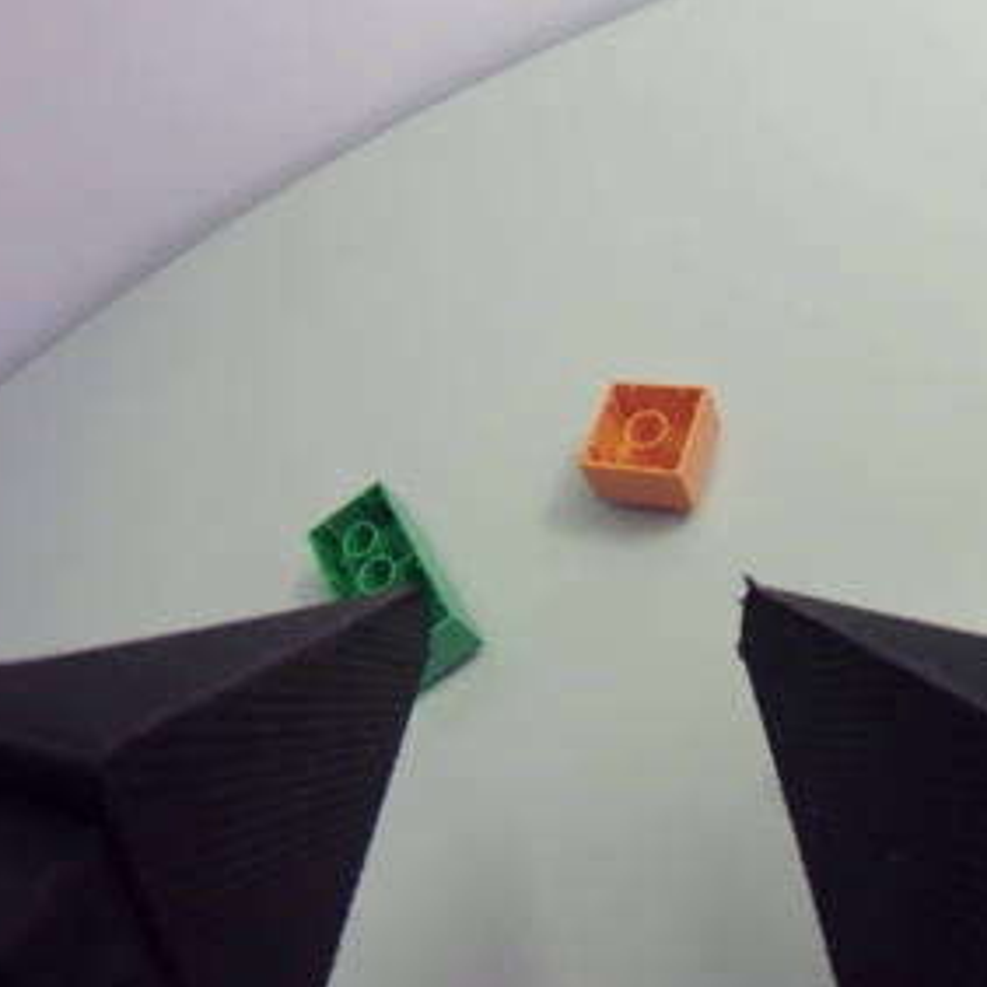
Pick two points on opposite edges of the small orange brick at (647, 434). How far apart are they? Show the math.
Physical size ~ 3.7 cm
Edge pixels: (643, 508), (651, 386)
Size in the image = sqrt((651 - 643)**2 + (508 - 386)**2) = 122 px
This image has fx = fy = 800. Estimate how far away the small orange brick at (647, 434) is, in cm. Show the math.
Depth = focal length * physical size / size in the image = 800 * 3.7 / 122 = 24.3 cm
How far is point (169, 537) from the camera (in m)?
0.31
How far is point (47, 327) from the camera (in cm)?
50.3
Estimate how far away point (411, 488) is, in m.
0.28
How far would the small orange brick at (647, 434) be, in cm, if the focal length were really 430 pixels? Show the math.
Depth = focal length * physical size / size in the image = 430 * 3.7 / 122 = 13.0 cm
